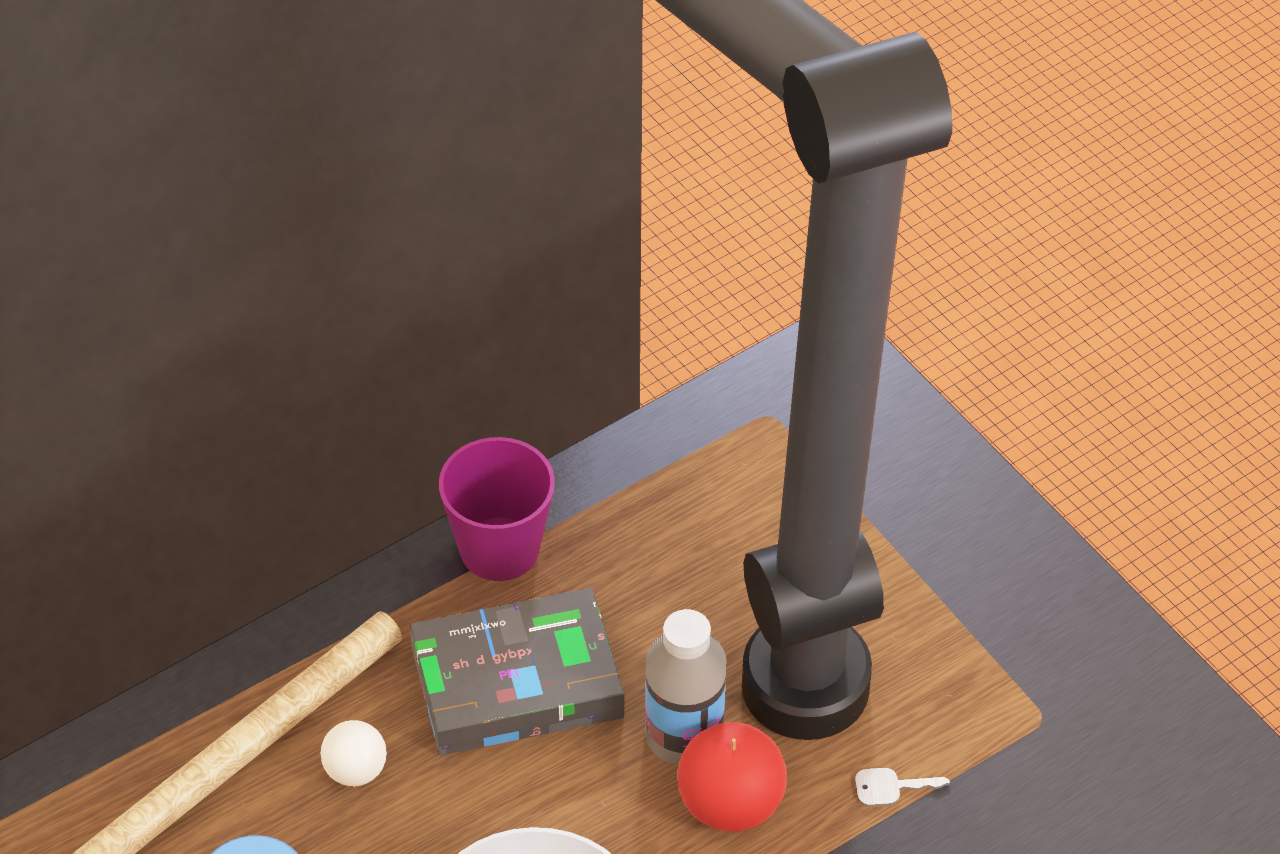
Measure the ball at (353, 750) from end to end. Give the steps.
Physical size ≈ 4.2 cm
Endpoints: (353, 720), (353, 785)
Apparent size = 785 - 720 = 65 px
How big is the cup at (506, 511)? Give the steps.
Physical size ≈ 9.6 cm
Endpoints: (482, 439), (526, 571)
Apparent size = √((526 - 482)² + (571 - 439)²) = 139 px
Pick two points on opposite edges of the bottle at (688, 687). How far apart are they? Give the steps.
Physical size ≈ 5.0 cm
Endpoints: (646, 686), (724, 688)
Apparent size = √((724 - 646)² + (688 - 686)²) = 78 px
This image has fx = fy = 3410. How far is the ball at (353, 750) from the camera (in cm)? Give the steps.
Depth = focal length × physical size / apparent size = 3410 × 4.2 / 65 = 220.3 cm
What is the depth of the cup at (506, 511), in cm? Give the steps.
Depth = focal length × physical size / apparent size = 3410 × 9.6 / 139 = 235.5 cm
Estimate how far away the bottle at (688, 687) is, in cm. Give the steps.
Depth = focal length × physical size / apparent size = 3410 × 5.0 / 78 = 218.6 cm
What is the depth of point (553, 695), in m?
2.250
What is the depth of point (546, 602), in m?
2.297
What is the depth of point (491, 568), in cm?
232.9
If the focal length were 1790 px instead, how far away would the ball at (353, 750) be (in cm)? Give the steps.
Depth = focal length × physical size / apparent size = 1790 × 4.2 / 65 = 115.7 cm
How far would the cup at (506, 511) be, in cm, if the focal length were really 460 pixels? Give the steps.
Depth = focal length × physical size / apparent size = 460 × 9.6 / 139 = 31.8 cm
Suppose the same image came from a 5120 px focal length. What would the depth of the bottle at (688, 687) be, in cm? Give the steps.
Depth = focal length × physical size / apparent size = 5120 × 5.0 / 78 = 328.2 cm
